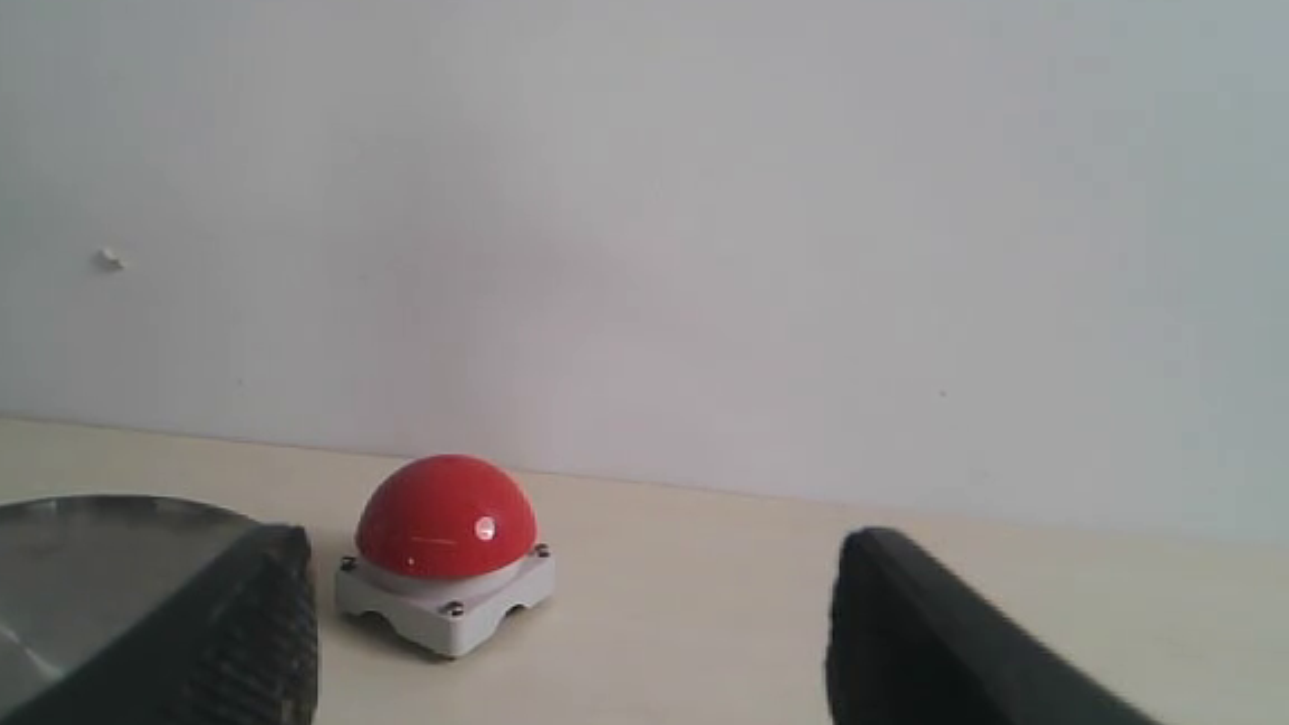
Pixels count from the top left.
Input: Please tell me the depth of the red button at (450, 520) as seen from the camera. Use centimetres.
Output: The red button at (450, 520) lies at roughly 52.6 centimetres from the camera.
Input: Is the red button at (450, 520) more than 5 centimetres in width?
Output: yes
